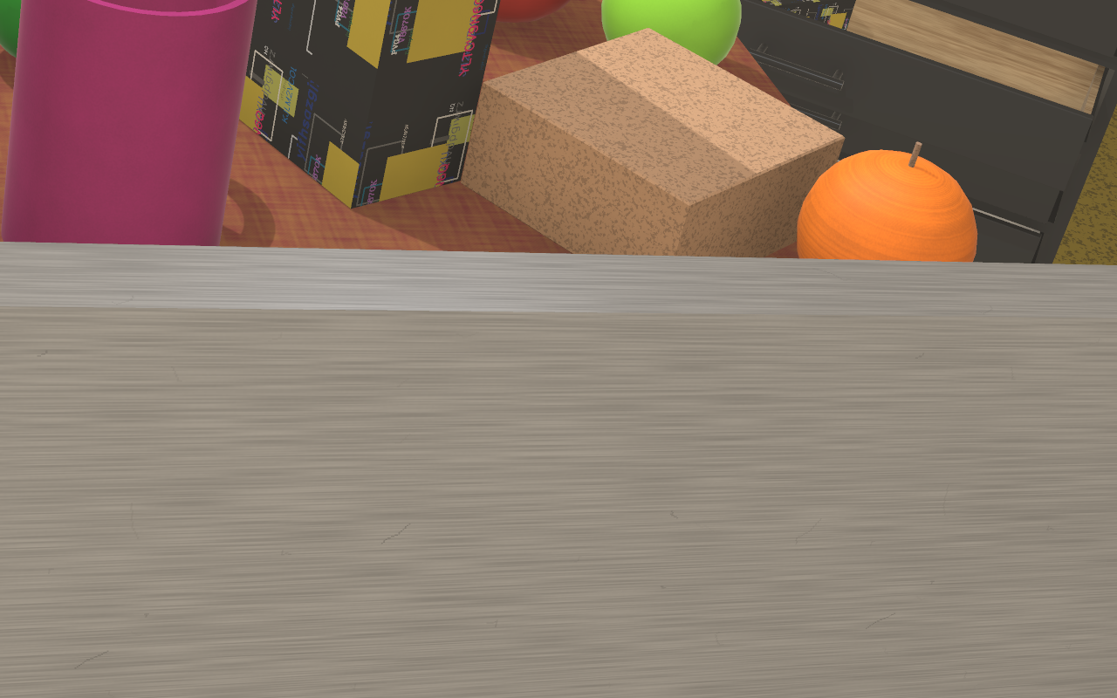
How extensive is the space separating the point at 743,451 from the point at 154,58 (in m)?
0.36

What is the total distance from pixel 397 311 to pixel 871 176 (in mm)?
487

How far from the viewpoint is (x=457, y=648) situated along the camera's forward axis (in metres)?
0.44

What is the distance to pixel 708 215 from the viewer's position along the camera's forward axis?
0.84m

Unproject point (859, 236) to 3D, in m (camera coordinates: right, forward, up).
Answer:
(0.117, 0.834, 0.044)

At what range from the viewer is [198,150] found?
75.1cm

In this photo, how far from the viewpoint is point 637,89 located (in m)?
0.89

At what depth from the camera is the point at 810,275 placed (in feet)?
1.40

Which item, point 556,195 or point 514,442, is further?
point 556,195

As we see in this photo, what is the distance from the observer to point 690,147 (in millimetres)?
859

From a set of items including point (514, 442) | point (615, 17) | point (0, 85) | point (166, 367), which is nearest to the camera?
point (166, 367)

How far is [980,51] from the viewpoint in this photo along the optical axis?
2.47 meters

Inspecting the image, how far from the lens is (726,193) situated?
839 millimetres

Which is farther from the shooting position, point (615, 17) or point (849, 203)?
point (615, 17)

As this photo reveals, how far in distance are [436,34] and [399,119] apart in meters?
0.04

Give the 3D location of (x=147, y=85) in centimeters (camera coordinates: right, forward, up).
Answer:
(-13.9, 72.5, 8.9)

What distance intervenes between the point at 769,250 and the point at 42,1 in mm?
325

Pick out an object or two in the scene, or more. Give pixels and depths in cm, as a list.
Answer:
- box [646,153]: 84.7 cm
